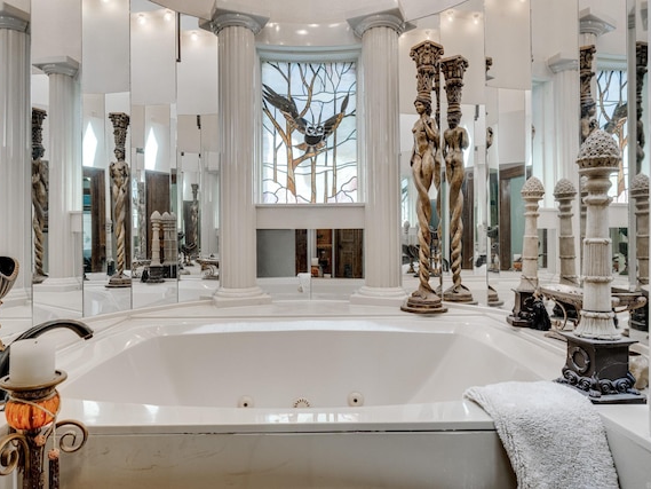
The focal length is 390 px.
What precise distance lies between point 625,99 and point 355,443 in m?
1.28

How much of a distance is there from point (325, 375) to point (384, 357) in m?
0.27

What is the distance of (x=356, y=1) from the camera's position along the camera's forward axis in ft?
7.84

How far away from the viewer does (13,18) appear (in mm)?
1352

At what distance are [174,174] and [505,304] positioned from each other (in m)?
1.89

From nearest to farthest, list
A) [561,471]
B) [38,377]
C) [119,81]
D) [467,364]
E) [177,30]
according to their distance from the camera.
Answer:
[38,377] → [561,471] → [467,364] → [119,81] → [177,30]

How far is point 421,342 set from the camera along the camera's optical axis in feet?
5.58

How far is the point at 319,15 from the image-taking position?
2.41m

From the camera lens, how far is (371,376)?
5.60 feet

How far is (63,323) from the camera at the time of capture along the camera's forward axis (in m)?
0.88

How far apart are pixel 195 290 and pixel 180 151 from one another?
819 mm

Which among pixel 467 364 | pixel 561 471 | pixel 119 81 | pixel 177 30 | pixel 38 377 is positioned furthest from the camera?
pixel 177 30

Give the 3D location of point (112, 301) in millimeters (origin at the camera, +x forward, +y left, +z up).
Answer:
(1857, 1038, -279)

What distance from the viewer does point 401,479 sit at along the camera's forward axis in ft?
2.87

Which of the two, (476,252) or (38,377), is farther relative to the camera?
(476,252)

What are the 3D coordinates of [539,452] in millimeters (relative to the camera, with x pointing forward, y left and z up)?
(838, -457, -445)

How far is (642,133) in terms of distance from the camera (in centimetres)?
115

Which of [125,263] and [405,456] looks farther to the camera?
[125,263]

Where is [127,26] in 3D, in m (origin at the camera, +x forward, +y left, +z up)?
(1.94, 1.01, 1.11)

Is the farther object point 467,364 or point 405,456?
point 467,364

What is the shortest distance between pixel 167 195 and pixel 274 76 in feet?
3.54

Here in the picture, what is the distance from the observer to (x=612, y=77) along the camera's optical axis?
1.25 meters

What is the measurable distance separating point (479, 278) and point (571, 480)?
1.30 m
